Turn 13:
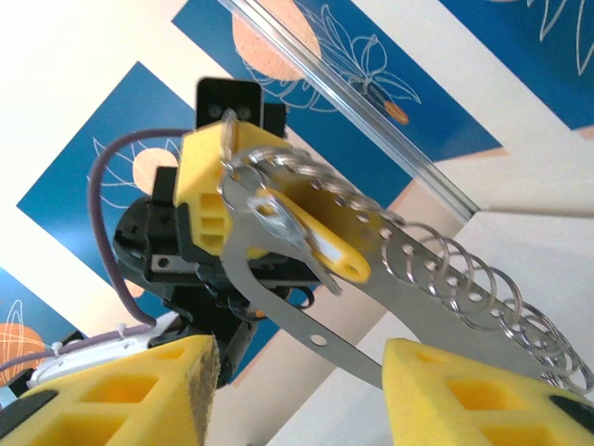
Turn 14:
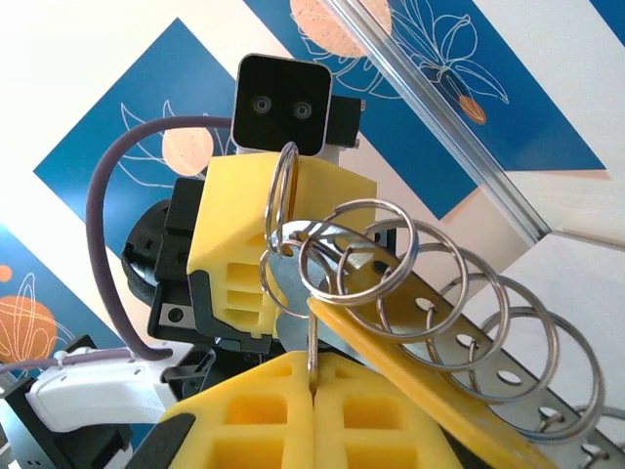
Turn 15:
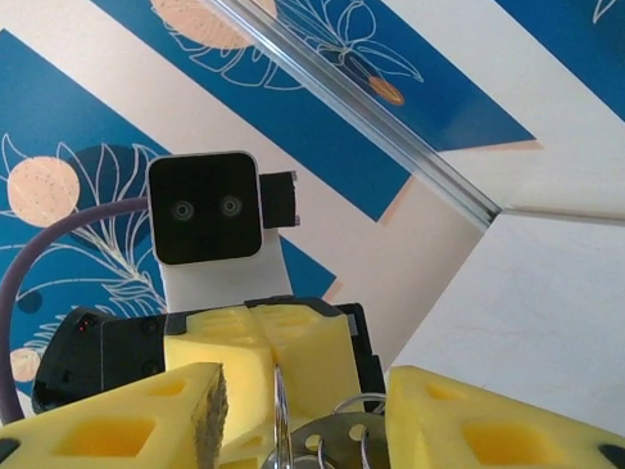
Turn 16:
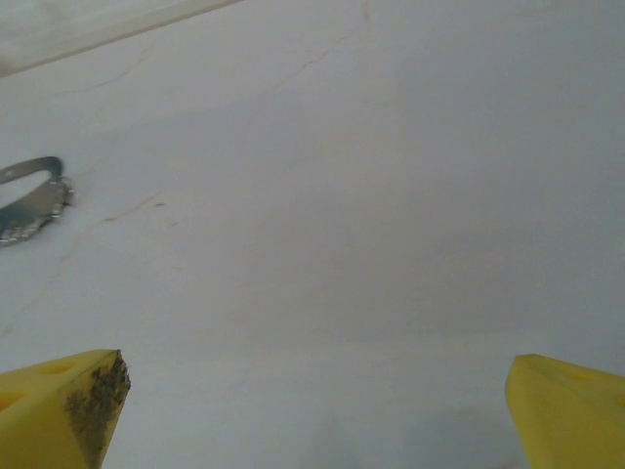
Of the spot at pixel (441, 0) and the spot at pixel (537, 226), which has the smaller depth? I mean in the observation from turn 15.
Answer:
The spot at pixel (441, 0).
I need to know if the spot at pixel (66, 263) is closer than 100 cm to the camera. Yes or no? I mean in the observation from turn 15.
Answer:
Yes.
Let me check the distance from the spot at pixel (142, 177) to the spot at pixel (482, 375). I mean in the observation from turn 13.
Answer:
82.6 cm.
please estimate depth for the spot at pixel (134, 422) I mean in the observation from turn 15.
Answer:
7.1 cm.
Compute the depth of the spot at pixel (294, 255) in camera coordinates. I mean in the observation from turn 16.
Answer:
22.6 cm.
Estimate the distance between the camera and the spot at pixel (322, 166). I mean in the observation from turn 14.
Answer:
9.9 cm.
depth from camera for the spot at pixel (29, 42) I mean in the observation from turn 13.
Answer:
77.3 cm.
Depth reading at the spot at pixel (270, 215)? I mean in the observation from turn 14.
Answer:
8.6 cm.
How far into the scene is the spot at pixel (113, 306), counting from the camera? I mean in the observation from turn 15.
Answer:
75.9 cm.
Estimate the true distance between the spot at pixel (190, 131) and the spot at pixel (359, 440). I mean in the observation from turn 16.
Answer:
24.9 cm.
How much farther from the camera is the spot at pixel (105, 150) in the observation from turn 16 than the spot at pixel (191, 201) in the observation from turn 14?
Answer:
16.7 cm.
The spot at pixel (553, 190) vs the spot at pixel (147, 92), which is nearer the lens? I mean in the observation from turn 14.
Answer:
The spot at pixel (553, 190).
